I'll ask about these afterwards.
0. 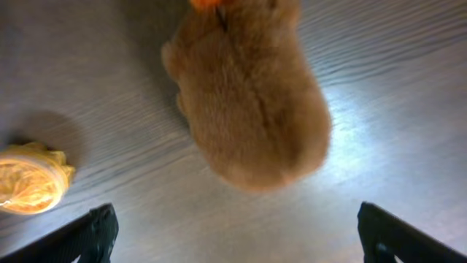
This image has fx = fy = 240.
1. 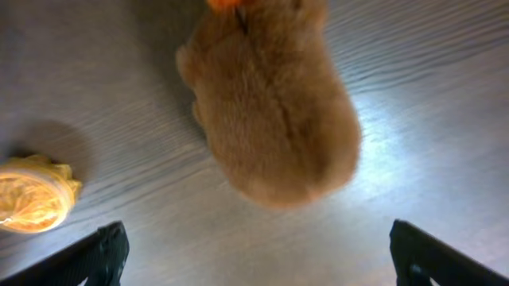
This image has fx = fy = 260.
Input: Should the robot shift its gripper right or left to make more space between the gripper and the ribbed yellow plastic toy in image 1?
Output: right
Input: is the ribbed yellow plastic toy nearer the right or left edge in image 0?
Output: left
